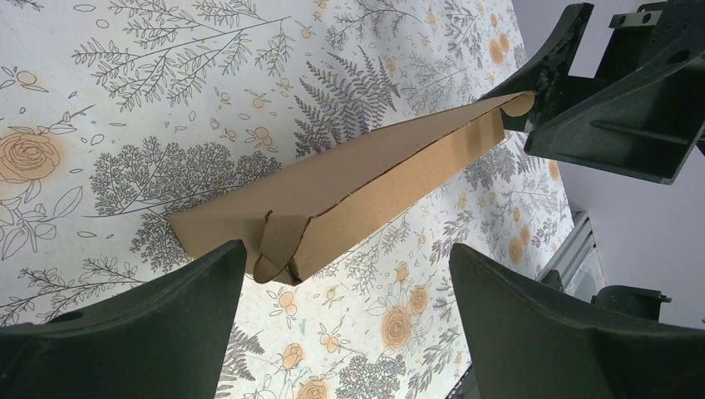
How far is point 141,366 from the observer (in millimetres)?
76

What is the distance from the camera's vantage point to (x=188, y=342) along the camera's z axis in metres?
0.097

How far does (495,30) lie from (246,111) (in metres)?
0.461

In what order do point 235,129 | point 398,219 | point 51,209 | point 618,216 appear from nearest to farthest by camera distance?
point 51,209, point 235,129, point 398,219, point 618,216

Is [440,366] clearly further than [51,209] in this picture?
Yes

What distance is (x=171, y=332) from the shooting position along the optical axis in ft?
0.288

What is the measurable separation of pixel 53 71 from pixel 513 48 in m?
0.614

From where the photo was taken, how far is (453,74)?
18.35 inches

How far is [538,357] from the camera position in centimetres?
7.9

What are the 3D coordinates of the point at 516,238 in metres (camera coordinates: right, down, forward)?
(0.240, 0.053, 0.526)

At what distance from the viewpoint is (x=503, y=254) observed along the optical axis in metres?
0.498

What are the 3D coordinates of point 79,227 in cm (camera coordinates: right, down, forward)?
(-15.8, 1.4, 20.3)

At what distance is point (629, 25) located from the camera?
0.242 m

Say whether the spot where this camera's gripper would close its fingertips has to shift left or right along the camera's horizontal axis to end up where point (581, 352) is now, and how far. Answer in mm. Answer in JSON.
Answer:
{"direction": "right", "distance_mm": 43}

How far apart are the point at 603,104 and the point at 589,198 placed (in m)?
0.619

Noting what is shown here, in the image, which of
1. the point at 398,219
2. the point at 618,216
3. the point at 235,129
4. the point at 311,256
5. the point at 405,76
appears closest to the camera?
the point at 311,256

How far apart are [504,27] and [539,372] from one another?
630mm

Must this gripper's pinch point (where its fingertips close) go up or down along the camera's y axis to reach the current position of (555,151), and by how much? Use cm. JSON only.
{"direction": "up", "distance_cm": 4.8}

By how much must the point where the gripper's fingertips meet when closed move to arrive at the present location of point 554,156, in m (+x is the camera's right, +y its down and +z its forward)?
(0.117, -0.045, 0.054)

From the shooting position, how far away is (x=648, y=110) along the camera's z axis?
0.626 feet

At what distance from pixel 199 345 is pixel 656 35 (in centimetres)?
29.6

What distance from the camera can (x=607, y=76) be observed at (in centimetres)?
26.2

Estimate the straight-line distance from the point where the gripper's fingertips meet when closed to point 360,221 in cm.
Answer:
1.3

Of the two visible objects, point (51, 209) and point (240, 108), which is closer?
point (51, 209)

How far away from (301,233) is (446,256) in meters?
0.313

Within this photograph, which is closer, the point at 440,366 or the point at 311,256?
the point at 311,256

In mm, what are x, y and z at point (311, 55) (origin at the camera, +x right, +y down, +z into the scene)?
(-39, -134, 323)
